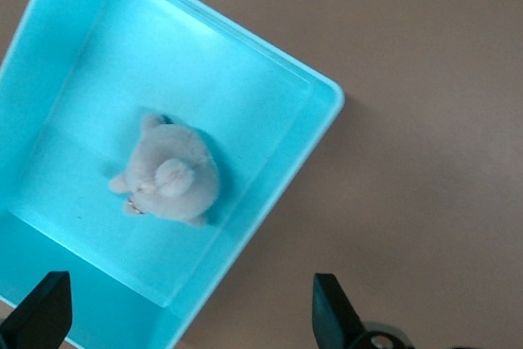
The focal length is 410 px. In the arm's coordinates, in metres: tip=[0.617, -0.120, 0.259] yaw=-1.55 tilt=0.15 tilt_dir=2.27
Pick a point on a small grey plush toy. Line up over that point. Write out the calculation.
Small grey plush toy: at (170, 178)
Where the gripper would land: (238, 155)
Offset right in the picture ~ -0.052 m
Offset up in the picture ~ -0.003 m
Picture right, in the arm's axes = (cos(yaw), sin(yaw)) = (cos(-1.55), sin(-1.55)) = (0.021, -1.000)
Picture up, in the arm's axes = (-sin(yaw), cos(yaw)) = (1.000, 0.021)
Move = offset right * picture right + offset up * picture up = -0.052 * (0.021, -1.000) + (-0.003) * (1.000, 0.021) = (-0.004, 0.052) m
New position = tip + move = (0.617, -0.120) + (-0.004, 0.052) = (0.613, -0.068) m
Distance to move = sqrt((-0.004)**2 + 0.052**2) = 0.052 m
Already lined up (within 0.02 m)? 0.052 >= 0.02, so no
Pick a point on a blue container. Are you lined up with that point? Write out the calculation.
Blue container: at (111, 47)
Where the gripper would land: (238, 155)
Offset right in the picture ~ -0.126 m
Offset up in the picture ~ 0.111 m
Picture right, in the arm's axes = (cos(yaw), sin(yaw)) = (cos(-1.55), sin(-1.55)) = (0.021, -1.000)
Picture up, in the arm's axes = (-sin(yaw), cos(yaw)) = (1.000, 0.021)
Move = offset right * picture right + offset up * picture up = -0.126 * (0.021, -1.000) + 0.111 * (1.000, 0.021) = (0.108, 0.128) m
New position = tip + move = (0.617, -0.120) + (0.108, 0.128) = (0.725, 0.008) m
Distance to move = sqrt(0.108**2 + 0.128**2) = 0.167 m
Lined up (within 0.02 m)? 0.167 >= 0.02, so no
